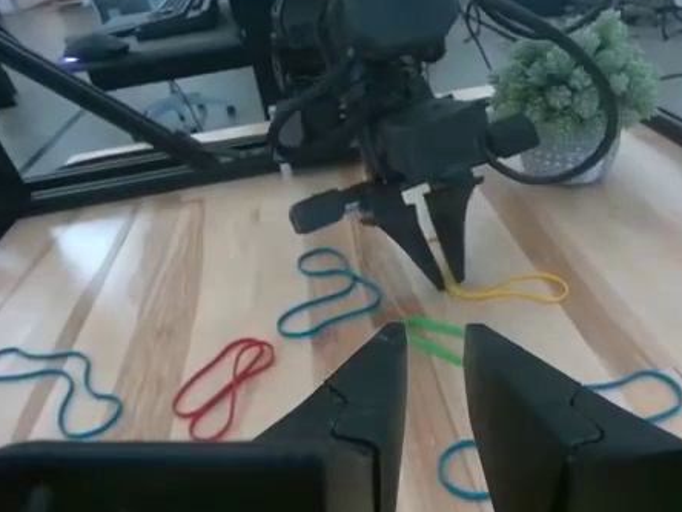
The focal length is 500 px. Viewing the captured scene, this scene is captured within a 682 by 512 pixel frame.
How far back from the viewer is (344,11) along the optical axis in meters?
0.260

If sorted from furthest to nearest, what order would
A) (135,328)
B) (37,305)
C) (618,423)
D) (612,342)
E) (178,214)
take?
(178,214) > (37,305) > (135,328) > (612,342) > (618,423)

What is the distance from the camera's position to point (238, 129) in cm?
70.3

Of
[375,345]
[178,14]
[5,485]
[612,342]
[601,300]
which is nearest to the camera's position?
[5,485]

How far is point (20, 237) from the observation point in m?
0.552

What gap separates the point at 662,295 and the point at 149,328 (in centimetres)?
37.3

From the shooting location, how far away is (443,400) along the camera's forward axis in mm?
291

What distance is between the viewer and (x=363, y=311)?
1.206 feet

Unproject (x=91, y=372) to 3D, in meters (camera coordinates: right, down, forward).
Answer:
(-0.172, 0.081, 0.364)

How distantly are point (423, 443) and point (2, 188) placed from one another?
534 millimetres

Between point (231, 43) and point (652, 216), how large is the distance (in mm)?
812

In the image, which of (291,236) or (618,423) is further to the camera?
(291,236)

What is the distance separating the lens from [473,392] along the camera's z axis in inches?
3.68

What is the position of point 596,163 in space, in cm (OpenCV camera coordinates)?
(21.0, -7.6, 39.2)

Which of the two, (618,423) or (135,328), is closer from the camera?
(618,423)

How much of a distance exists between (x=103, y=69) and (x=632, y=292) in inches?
37.18

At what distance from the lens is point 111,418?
1.066 ft

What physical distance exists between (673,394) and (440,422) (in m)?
0.133

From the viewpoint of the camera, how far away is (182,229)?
0.511m

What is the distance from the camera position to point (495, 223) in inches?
16.97

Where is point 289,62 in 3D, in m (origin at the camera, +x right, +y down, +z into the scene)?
(-0.050, -0.194, 0.509)

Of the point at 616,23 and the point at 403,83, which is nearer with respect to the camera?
the point at 403,83

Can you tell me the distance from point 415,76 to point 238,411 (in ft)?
0.789
